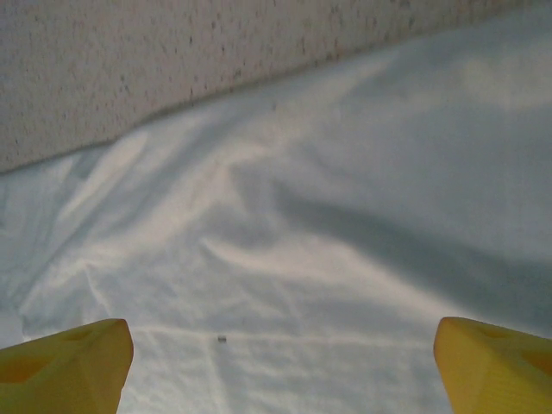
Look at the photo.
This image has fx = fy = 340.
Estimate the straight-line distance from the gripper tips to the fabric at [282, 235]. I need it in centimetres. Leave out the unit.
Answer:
11.1
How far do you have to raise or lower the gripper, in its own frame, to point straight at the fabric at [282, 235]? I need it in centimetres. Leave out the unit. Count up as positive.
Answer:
-3.0
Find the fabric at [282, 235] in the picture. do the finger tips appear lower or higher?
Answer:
lower
